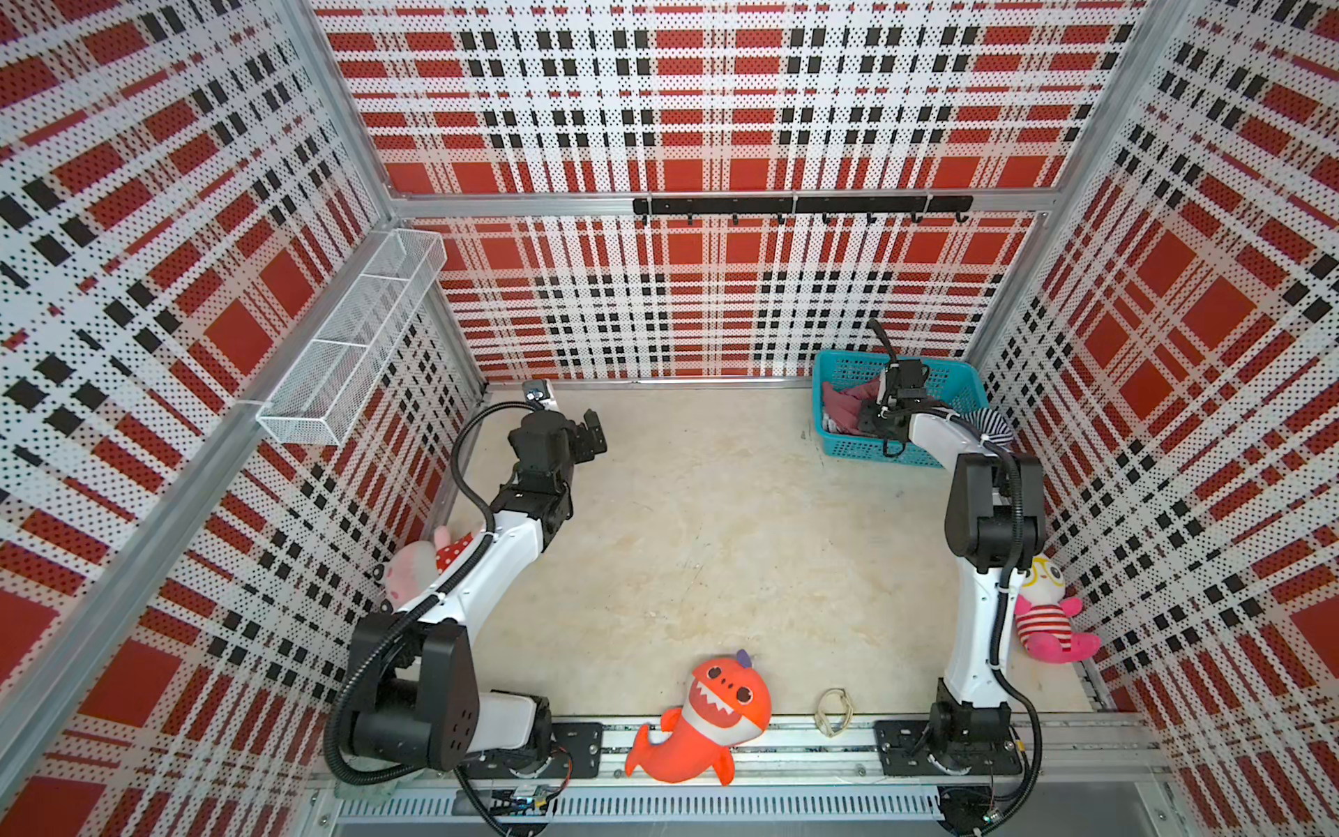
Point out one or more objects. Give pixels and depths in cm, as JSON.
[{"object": "clear plastic ring loop", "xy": [836, 690], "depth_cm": 79.7}, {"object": "red shark plush toy", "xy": [732, 689], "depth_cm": 72.2}, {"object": "white wire mesh shelf", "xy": [319, 402], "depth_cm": 69.8}]
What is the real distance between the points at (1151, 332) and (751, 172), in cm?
66.9
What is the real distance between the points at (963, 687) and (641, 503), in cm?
62.0
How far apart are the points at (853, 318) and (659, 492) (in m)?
0.588
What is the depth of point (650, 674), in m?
0.825
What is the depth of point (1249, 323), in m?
0.620
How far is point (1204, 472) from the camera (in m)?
0.676
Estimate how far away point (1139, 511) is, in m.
0.779
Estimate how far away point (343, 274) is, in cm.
80.0
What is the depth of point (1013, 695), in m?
0.644
